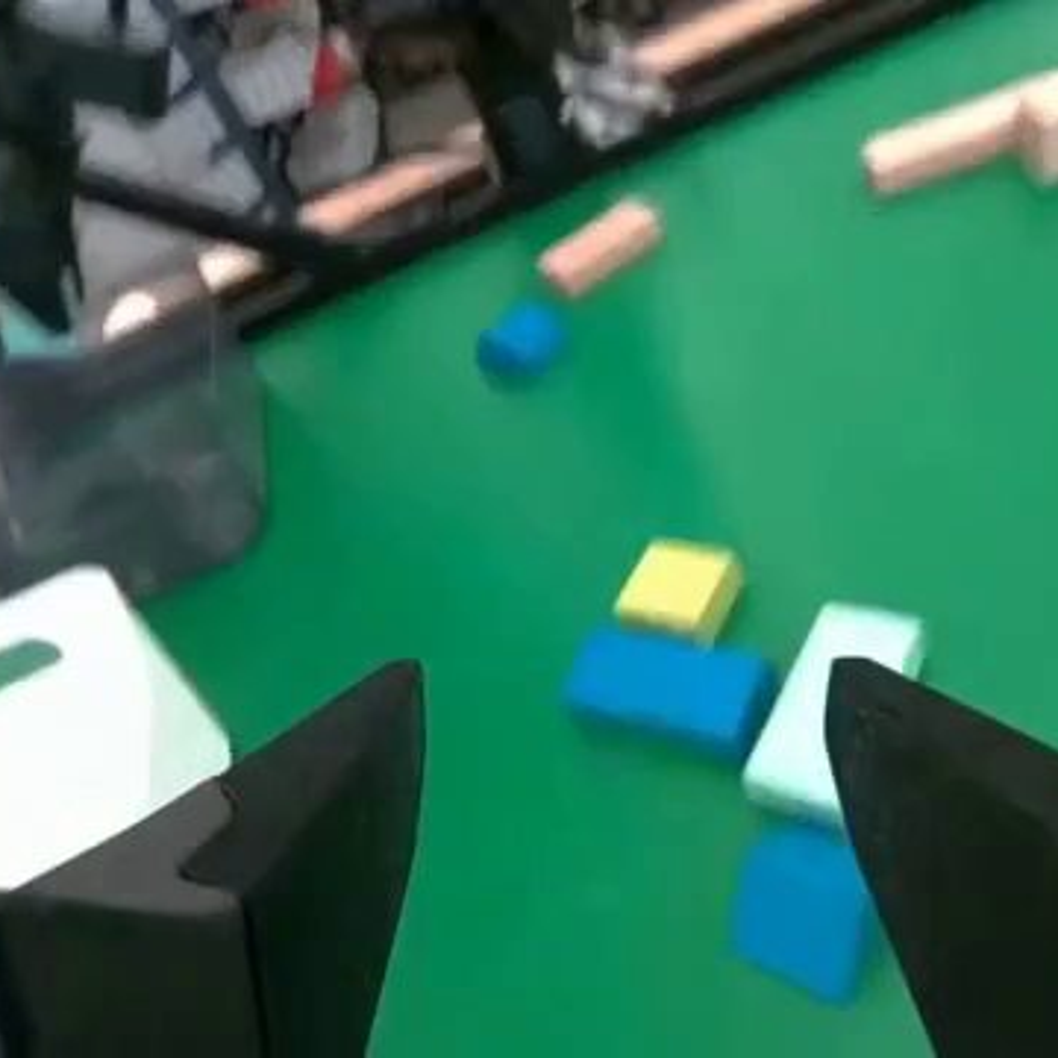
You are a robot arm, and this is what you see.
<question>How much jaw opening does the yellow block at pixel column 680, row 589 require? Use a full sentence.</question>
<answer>A grasp on the yellow block at pixel column 680, row 589 requires a jaw opening of about 3.5 cm.</answer>
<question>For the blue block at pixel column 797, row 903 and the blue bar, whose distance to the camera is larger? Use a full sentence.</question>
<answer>From the camera's viewpoint, the farther of the blue block at pixel column 797, row 903 and the blue bar is the blue bar.</answer>
